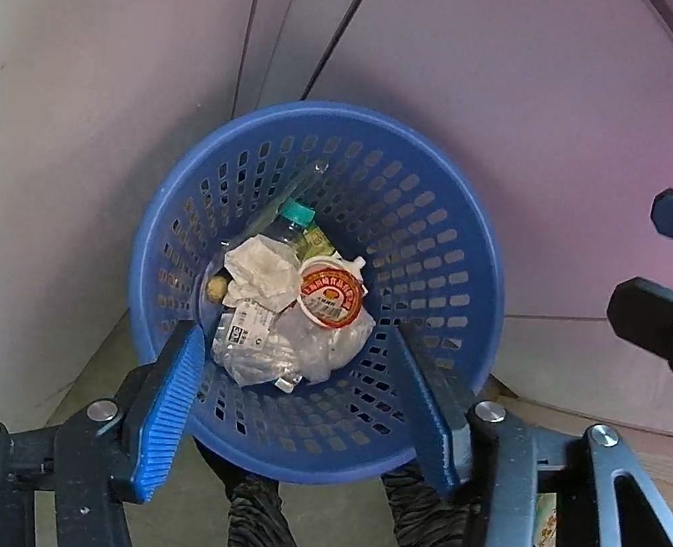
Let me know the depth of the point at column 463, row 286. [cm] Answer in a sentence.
The camera sees the point at column 463, row 286 at a depth of 31.3 centimeters.
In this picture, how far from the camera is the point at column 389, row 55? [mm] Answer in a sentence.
Measured from the camera, the point at column 389, row 55 is 260 millimeters away.
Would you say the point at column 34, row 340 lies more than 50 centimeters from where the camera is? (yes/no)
no
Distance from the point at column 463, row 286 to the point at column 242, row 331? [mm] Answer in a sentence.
As the crow flies, the point at column 242, row 331 to the point at column 463, row 286 is 216 millimeters.
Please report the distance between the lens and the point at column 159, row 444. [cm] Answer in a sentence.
The distance from the camera to the point at column 159, row 444 is 7.6 centimeters.
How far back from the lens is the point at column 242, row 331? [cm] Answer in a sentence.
Measured from the camera, the point at column 242, row 331 is 40.2 centimeters away.
